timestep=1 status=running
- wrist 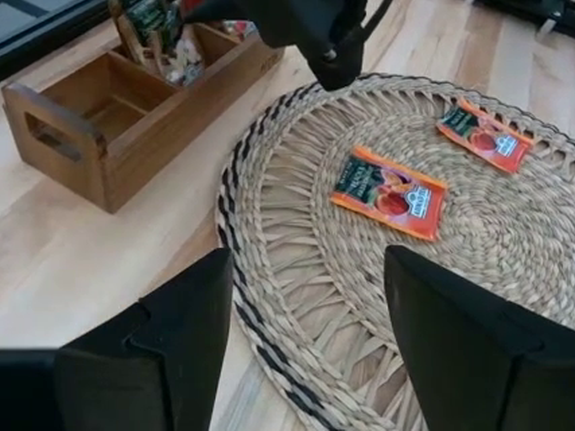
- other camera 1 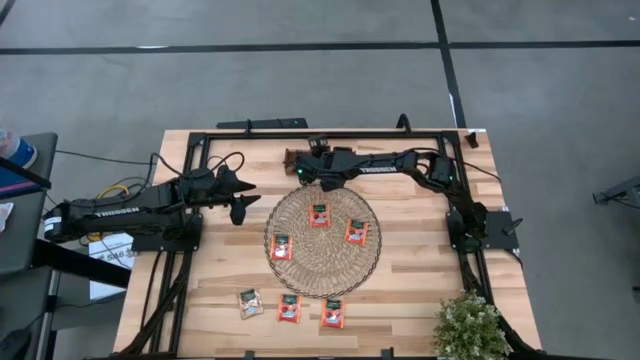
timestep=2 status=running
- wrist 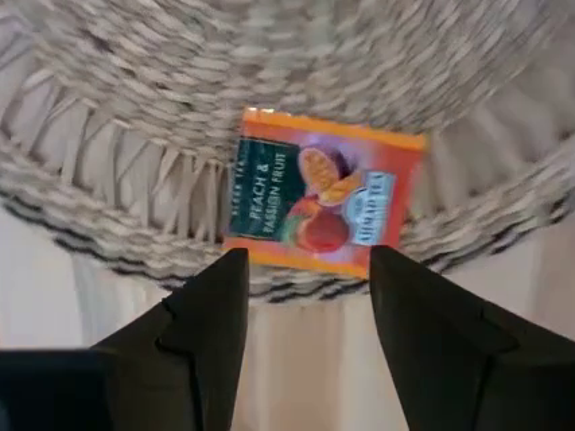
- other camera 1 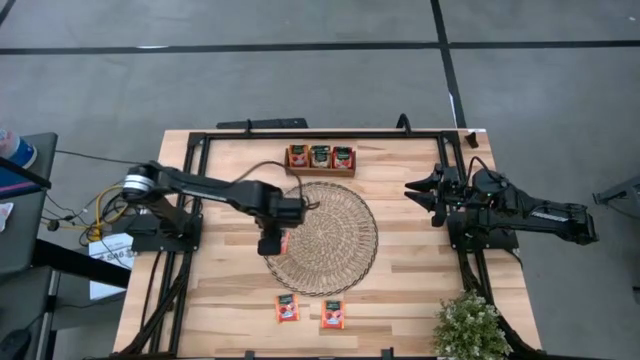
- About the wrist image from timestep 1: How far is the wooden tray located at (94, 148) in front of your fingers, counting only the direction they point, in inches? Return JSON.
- {"value_in": 4.9}
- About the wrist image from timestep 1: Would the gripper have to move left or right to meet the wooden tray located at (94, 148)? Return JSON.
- {"value": "left"}
